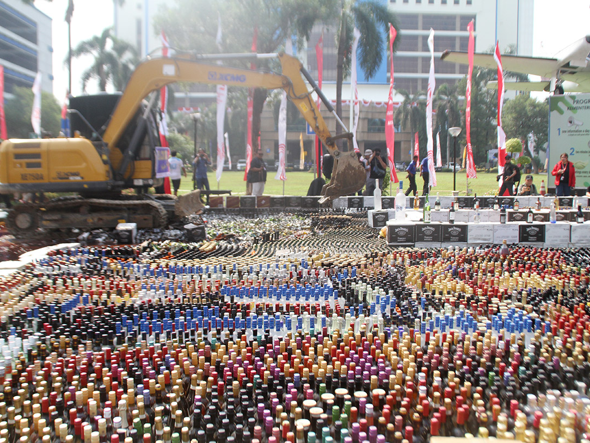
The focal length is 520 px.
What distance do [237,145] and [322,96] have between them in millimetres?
56239

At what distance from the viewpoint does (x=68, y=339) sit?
191 inches

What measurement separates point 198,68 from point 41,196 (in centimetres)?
475

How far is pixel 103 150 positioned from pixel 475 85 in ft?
170

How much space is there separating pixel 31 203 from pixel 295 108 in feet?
133

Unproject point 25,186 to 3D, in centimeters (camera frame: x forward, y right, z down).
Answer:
(1129, -587, -77)

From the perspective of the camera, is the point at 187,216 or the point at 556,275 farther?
the point at 187,216

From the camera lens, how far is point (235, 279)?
23.5 ft

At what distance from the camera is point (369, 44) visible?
3014cm

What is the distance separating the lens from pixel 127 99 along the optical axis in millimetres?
11872

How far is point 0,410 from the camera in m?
3.67

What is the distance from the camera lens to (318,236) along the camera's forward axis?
1171 centimetres

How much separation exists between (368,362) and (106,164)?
9167mm

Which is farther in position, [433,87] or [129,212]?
[433,87]

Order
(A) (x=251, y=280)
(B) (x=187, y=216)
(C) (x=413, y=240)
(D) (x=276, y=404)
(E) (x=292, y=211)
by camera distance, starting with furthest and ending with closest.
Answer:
(E) (x=292, y=211), (B) (x=187, y=216), (C) (x=413, y=240), (A) (x=251, y=280), (D) (x=276, y=404)

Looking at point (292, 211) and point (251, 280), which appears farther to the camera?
point (292, 211)

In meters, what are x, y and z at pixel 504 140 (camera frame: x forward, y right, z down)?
(17.28, 7.01, -2.70)

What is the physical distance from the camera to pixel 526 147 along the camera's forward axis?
55350 millimetres

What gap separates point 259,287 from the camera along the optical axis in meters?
6.49

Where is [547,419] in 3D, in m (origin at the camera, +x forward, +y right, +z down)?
(3.16, 1.55, 1.21)

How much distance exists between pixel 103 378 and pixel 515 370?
10.4ft

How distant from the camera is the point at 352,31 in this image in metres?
30.3

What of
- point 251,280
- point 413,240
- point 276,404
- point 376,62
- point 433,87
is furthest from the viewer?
point 376,62
